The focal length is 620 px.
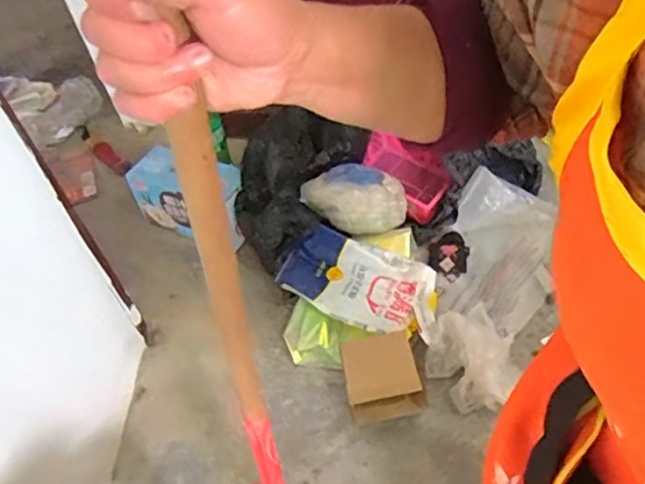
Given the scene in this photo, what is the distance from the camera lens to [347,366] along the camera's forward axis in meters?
1.263

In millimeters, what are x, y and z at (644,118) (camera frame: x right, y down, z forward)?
(109, -42, 210)

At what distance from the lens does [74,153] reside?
6.909ft

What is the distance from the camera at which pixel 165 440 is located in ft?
4.273

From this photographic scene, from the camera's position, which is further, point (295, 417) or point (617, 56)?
point (295, 417)

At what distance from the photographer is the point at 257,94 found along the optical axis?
0.304 meters

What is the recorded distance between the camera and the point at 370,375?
1251mm

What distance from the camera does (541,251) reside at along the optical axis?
1.461m

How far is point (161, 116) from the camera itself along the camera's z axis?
27.7 cm

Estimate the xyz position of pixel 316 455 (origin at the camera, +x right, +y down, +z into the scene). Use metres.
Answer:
(-0.012, 0.430, 1.256)

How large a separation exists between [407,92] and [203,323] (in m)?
1.320

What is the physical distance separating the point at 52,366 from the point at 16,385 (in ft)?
0.258

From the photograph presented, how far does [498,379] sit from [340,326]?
0.369 m

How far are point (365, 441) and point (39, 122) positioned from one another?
5.275 feet

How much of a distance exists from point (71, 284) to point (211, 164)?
112.6 centimetres

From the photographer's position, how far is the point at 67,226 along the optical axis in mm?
1232

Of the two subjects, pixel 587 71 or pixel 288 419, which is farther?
pixel 288 419

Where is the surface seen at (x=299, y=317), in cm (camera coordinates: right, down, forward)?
(-5.1, 17.1, 141.0)

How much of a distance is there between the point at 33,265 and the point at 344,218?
692 mm

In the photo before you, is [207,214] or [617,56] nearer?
[617,56]

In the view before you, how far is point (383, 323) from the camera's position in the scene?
137.8 cm

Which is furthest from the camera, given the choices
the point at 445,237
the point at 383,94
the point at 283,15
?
the point at 445,237

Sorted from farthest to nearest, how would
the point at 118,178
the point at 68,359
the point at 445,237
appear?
the point at 118,178, the point at 445,237, the point at 68,359
